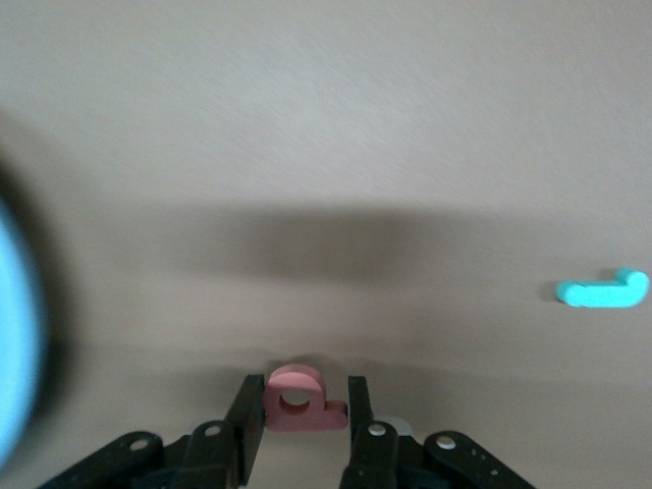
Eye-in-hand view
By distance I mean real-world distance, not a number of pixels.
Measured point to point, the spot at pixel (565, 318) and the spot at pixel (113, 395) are 20.4cm apart.
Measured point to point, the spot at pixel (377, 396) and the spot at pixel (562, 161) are 12.6cm apart.
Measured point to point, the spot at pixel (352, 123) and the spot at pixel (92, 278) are 12.8cm apart.
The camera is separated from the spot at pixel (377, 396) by 17.7cm.
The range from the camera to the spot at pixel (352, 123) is 15.6cm.
